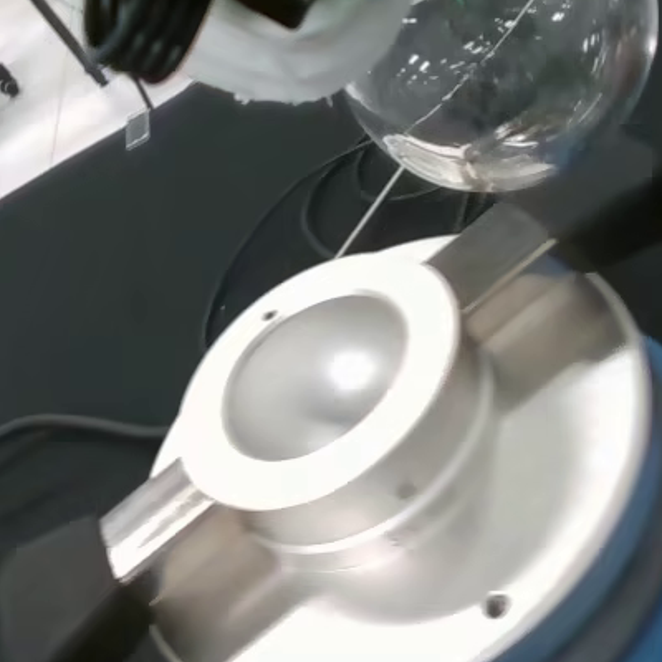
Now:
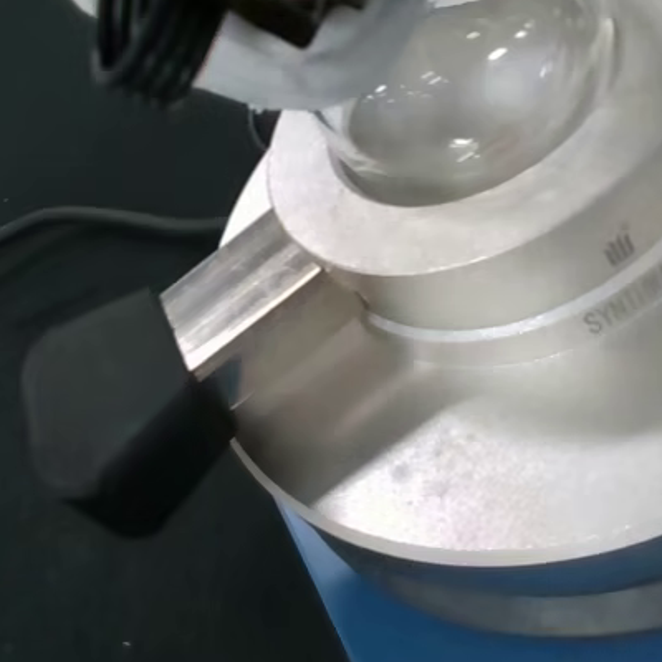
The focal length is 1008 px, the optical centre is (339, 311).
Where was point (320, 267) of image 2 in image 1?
[211, 500]
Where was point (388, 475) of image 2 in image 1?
[258, 653]
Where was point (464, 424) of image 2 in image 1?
[312, 613]
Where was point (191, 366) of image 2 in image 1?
[118, 575]
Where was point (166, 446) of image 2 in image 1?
[99, 634]
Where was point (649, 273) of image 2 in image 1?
[429, 504]
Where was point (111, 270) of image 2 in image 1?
[81, 470]
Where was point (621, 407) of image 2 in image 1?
[411, 600]
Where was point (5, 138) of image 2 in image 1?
out of view
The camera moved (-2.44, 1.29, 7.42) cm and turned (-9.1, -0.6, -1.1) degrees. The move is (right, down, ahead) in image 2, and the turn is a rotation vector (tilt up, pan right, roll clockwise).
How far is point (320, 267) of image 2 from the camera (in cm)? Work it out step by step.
In image 1: (211, 500)
Lens distortion: small
Corrected for the turn = (211, 500) rotated by (9.1, 0.6, 1.1) degrees = (222, 335)
Shift in x = 222 − 320 = -98 px
Pixels from centre = 222 − 339 = -117 px
Depth = (focal length × move right − pixels from centre × move ahead) / shift = (1008 × (-2.44) − (-117) × 7.42) / (-98) = (-2459.52 − (-868.14)) / (-98) = -1591.38 / (-98) = 16.2 cm
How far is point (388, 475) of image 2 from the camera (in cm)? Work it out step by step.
In image 1: (258, 653)
Lens distortion: small
Corrected for the turn = (258, 653) rotated by (9.1, 0.6, 1.1) degrees = (267, 481)
Shift in x = 267 − 388 = -121 px
Pixels from centre = 267 − 339 = -72 px
Depth = (focal length × move right − pixels from centre × move ahead) / shift = (1008 × (-2.44) − (-72) × 7.42) / (-121) = (-2459.52 − (-534.24)) / (-121) = -1925.28 / (-121) = 15.9 cm
